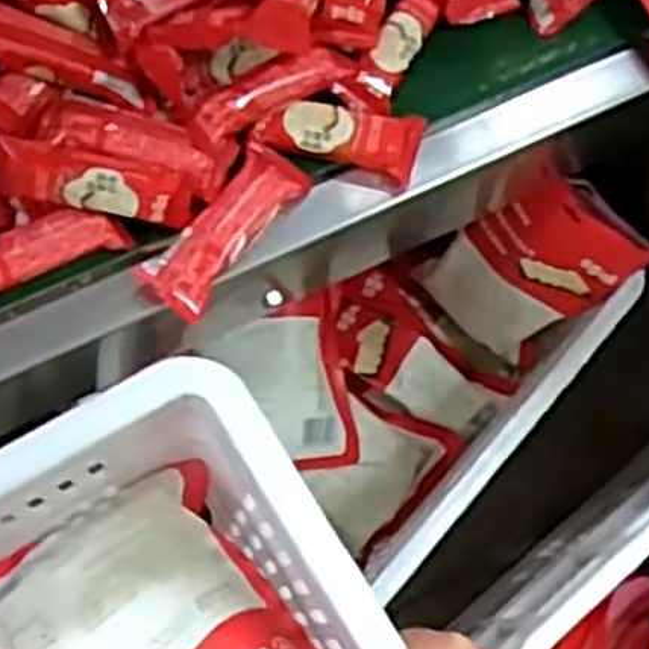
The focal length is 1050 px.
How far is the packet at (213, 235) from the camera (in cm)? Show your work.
Endpoints: (284, 157), (160, 302)
True size ≈ 13.4 cm
Size in the image = sqrt((284 - 160)^2 + (302 - 157)^2) = 191 px
Distance from the camera = focal length * true size / size in the image = 1050 * 13.4 / 191 = 73.7 cm
